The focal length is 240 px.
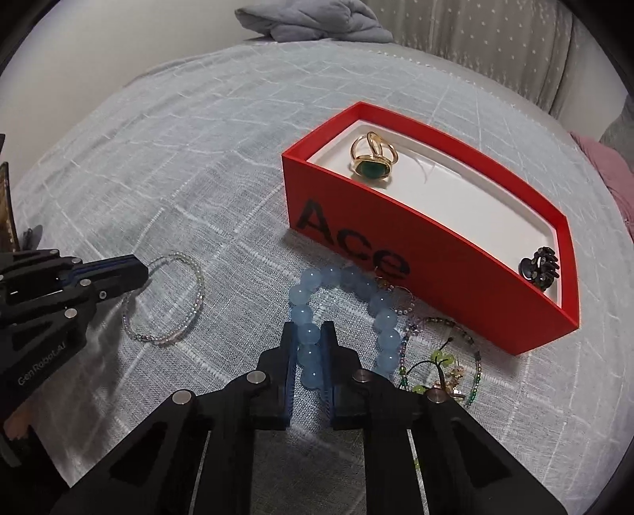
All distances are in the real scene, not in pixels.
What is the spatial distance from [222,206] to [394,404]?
0.15 m

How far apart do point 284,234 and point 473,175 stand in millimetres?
130

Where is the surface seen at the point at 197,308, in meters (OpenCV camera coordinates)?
(-0.061, 0.022, 0.121)

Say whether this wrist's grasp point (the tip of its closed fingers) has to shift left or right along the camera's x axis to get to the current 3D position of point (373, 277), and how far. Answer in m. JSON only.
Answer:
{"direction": "right", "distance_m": 0.034}

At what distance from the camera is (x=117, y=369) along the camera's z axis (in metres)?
0.10

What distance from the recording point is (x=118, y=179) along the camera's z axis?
7.35 inches

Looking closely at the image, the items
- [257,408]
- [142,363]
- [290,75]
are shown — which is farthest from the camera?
[290,75]

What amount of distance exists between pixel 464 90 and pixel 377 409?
24.37 inches

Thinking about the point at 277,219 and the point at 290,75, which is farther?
the point at 290,75

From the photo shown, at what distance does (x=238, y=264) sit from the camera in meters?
0.14

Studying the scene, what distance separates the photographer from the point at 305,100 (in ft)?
0.83

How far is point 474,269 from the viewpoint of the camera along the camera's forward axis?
0.09 meters

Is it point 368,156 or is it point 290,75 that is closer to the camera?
point 368,156

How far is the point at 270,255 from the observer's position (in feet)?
0.45

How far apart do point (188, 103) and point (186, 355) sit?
363 millimetres

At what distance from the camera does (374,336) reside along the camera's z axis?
4.53 inches

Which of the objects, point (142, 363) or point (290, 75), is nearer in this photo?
point (142, 363)

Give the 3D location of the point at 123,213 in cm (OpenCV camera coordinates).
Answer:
(-15.9, -4.6, 15.9)

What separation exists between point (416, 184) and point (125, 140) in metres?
0.37

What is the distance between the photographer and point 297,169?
0.356ft

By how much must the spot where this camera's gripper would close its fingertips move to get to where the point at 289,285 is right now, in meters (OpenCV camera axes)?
(-0.012, -0.027, -0.001)

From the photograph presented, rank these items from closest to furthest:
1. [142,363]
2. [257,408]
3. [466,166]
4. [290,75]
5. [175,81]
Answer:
[257,408] < [142,363] < [466,166] < [290,75] < [175,81]

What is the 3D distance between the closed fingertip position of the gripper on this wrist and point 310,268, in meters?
0.04

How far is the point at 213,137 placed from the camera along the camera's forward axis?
0.688ft

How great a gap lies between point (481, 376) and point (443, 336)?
0.04 meters

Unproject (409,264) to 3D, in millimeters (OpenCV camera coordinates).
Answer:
(47, -1, 110)

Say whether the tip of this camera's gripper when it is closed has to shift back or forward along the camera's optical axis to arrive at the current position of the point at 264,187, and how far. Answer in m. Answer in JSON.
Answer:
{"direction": "forward", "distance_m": 0.037}
